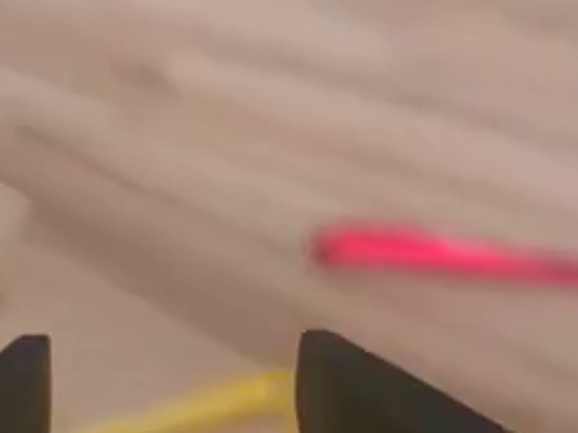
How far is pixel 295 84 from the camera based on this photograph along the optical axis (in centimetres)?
42.8

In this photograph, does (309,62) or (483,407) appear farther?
(309,62)

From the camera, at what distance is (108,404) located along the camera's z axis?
0.352 metres

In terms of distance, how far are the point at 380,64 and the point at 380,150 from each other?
0.053 meters

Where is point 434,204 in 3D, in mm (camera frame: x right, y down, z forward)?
(62, -5, 378)

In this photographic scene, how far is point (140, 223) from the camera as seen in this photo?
400mm

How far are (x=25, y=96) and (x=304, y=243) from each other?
204 millimetres

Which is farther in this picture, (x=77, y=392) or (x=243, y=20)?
(x=243, y=20)

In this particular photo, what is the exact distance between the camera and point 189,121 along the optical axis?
1.408ft

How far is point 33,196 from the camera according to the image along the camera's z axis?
1.384 ft

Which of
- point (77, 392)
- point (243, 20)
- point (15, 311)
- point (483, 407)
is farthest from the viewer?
point (243, 20)

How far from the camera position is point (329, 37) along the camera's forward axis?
441mm

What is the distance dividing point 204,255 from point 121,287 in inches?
1.72

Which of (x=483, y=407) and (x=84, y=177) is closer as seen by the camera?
(x=483, y=407)

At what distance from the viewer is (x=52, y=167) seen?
0.431m

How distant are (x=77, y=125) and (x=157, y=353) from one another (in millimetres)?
154

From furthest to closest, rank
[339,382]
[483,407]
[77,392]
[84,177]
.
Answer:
1. [84,177]
2. [77,392]
3. [483,407]
4. [339,382]

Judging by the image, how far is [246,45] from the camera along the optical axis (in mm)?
450

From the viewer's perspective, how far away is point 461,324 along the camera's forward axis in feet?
1.138

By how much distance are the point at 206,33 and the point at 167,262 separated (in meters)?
0.150

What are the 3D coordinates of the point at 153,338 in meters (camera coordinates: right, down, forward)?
(-0.064, 0.057, 0.365)

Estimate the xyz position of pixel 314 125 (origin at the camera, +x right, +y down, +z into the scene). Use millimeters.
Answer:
(10, -45, 413)
